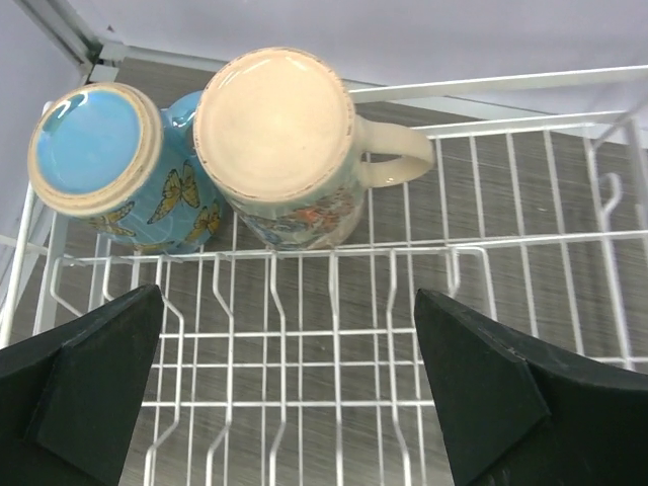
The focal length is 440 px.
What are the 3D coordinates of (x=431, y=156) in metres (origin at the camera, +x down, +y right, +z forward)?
(-0.050, 0.062, 0.257)

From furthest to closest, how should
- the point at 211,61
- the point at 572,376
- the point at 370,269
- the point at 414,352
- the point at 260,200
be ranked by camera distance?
1. the point at 211,61
2. the point at 370,269
3. the point at 414,352
4. the point at 260,200
5. the point at 572,376

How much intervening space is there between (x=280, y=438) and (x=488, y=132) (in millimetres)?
286

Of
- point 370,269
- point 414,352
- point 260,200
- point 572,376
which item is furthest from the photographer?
point 370,269

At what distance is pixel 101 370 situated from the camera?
0.099m

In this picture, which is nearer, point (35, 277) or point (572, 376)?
point (572, 376)

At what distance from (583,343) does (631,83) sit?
182mm

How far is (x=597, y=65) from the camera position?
0.341 metres

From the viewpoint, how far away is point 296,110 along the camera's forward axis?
197mm

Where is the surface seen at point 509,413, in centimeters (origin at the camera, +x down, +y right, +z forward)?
(3.3, 3.6, 8.7)

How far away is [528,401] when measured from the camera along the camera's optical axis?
8.0 centimetres

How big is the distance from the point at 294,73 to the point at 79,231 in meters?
0.292

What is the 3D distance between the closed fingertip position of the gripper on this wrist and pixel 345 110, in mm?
94

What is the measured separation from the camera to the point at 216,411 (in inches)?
13.56

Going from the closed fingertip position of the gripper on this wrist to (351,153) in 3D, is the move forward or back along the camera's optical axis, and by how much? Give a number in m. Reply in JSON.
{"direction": "forward", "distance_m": 0.048}

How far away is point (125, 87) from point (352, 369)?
250mm

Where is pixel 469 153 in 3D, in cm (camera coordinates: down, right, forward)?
(-7.4, 12.0, 37.2)

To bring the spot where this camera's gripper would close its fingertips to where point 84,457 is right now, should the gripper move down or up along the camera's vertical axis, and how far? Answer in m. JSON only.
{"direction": "down", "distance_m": 0.028}

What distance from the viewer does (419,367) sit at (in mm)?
332

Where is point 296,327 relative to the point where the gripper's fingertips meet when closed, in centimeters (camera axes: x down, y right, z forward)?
(4.8, -0.9, 19.5)

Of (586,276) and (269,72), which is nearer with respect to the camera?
(269,72)

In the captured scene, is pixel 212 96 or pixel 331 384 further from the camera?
pixel 331 384

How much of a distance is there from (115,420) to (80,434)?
18 millimetres

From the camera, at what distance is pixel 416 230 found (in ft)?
1.201

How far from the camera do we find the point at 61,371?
8.2cm

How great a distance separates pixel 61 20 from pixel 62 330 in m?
0.452

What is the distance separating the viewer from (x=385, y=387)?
334mm
